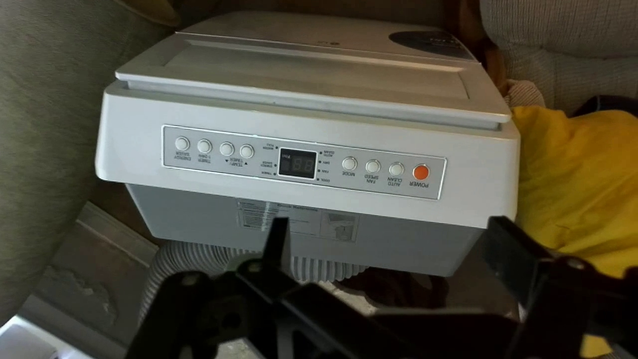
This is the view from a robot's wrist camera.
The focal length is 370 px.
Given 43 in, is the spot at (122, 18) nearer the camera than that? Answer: Yes.
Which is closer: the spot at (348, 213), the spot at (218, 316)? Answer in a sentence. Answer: Measured from the camera, the closer of the spot at (348, 213) and the spot at (218, 316) is the spot at (218, 316).
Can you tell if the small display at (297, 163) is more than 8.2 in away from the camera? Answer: Yes.
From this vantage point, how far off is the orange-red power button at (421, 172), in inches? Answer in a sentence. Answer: The orange-red power button at (421, 172) appears at a camera distance of 15.5 in.
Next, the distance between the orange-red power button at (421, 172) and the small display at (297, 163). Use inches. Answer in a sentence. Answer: The real-world distance between the orange-red power button at (421, 172) and the small display at (297, 163) is approximately 5.3 in.
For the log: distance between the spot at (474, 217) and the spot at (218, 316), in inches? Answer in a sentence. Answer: The straight-line distance between the spot at (474, 217) and the spot at (218, 316) is 14.0 in.
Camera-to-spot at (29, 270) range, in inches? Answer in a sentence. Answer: The camera is separated from the spot at (29, 270) by 31.3 in.
